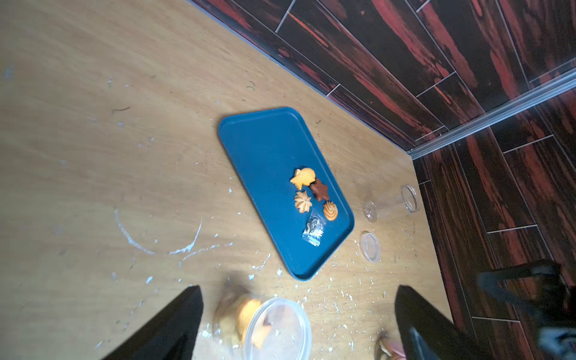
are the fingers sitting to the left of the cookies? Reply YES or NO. YES
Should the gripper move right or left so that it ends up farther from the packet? left
